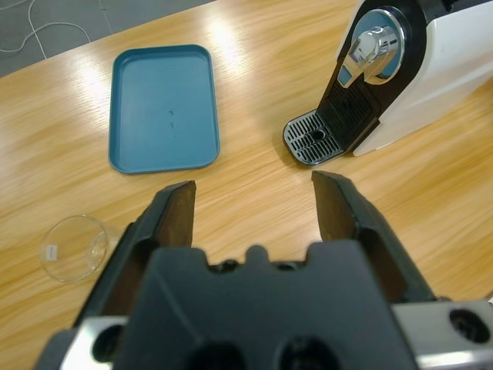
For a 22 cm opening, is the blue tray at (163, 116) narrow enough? yep
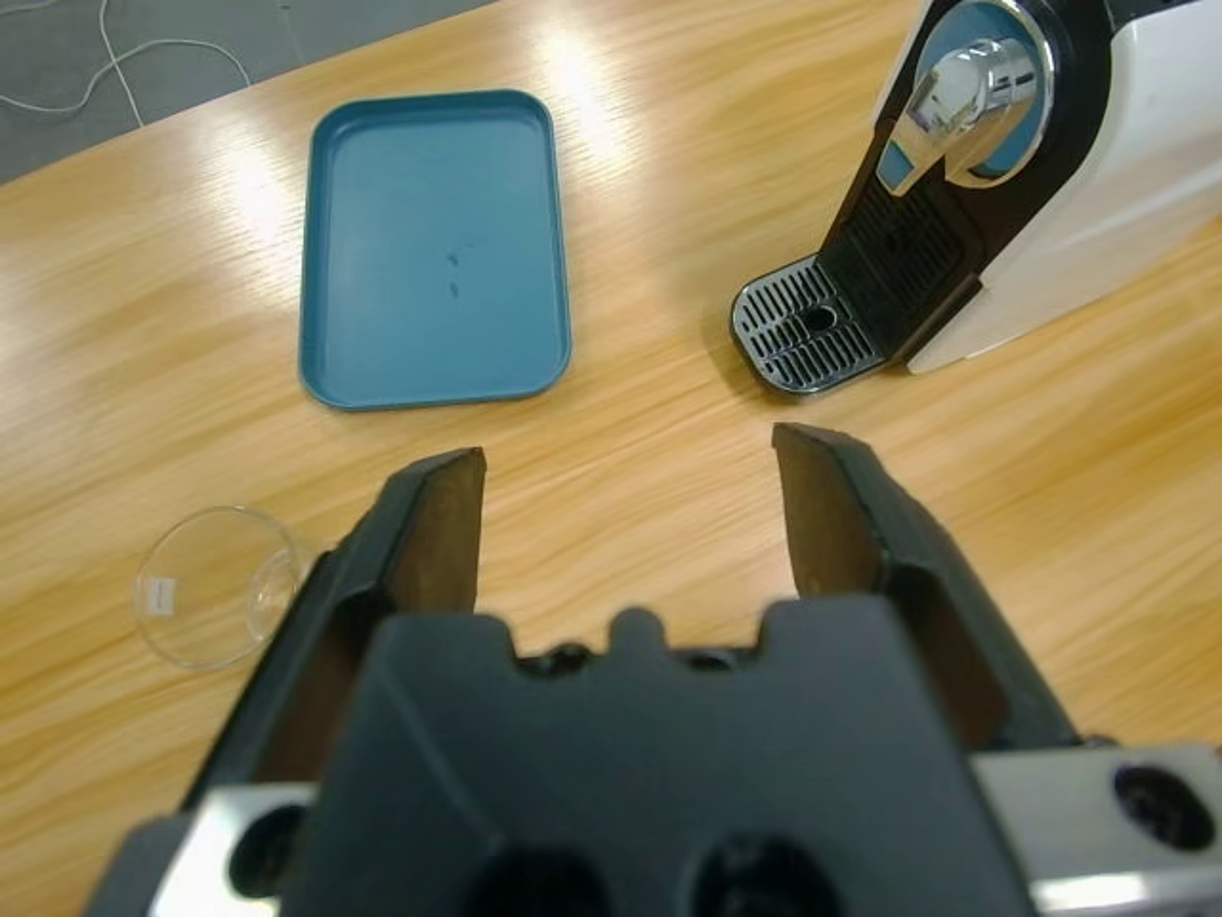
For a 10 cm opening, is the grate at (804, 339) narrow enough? yep
